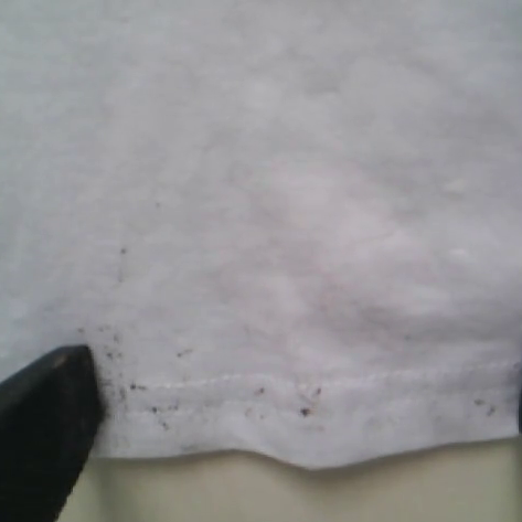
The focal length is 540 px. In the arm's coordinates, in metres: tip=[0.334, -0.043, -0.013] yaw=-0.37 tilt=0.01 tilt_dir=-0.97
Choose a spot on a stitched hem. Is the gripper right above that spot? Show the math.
Stitched hem: at (308, 392)
Where the gripper would land: (312, 377)
Offset right in the image ≈ -0.001 m
Offset up in the image ≈ -0.004 m
Image right, in the arm's axes = (cos(yaw), sin(yaw)) = (cos(-0.37), sin(-0.37)) = (0.932, -0.362)
Image up, in the arm's axes = (-sin(yaw), cos(yaw)) = (0.362, 0.932)
Move = offset right × image right + offset up × image up = -0.001 × (0.932, -0.362) + (-0.004) × (0.362, 0.932) = (-0.002, -0.003) m
New position = tip + move = (0.334, -0.043) + (-0.002, -0.003) = (0.332, -0.046) m
Distance to move = √((-0.002)² + (-0.003)²) = 0.004 m
Lined up (within 0.02 m)? 0.004 < 0.02, so yes
